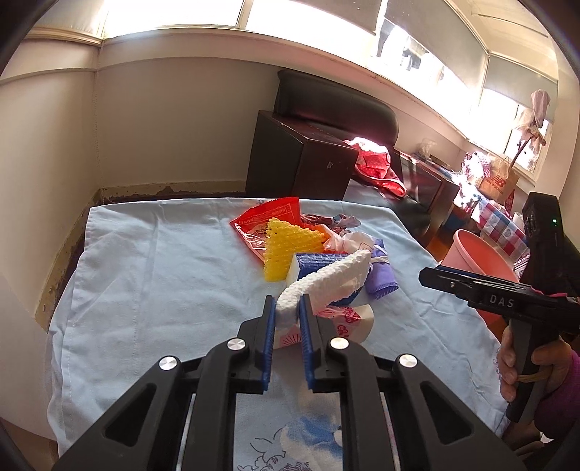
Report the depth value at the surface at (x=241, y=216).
~28.4 cm

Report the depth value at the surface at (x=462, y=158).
~178.7 cm

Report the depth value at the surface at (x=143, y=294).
~17.6 cm

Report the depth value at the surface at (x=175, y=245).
~23.5 cm

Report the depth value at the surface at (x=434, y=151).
~167.0 cm

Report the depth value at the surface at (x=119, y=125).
~79.7 cm

